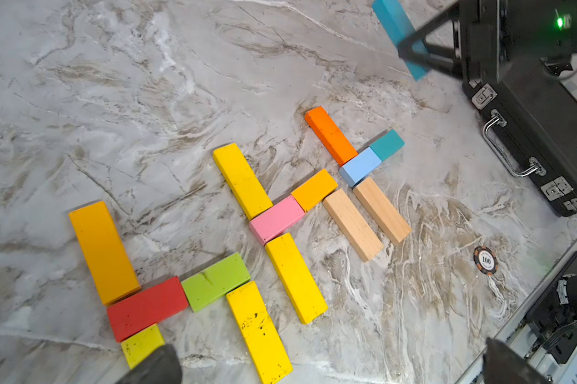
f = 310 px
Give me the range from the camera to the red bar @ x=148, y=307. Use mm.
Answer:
275 mm.
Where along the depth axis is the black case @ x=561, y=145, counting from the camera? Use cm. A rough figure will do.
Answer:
52 cm.
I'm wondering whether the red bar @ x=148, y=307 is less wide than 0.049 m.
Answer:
Yes.
